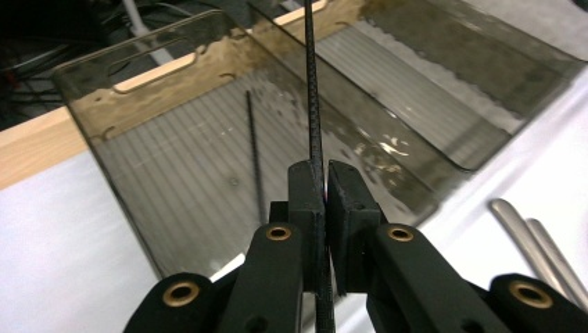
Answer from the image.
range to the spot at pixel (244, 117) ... 12.3 in.
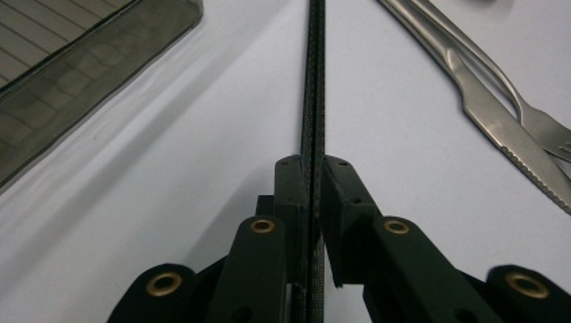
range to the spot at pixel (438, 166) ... 5.4 in.
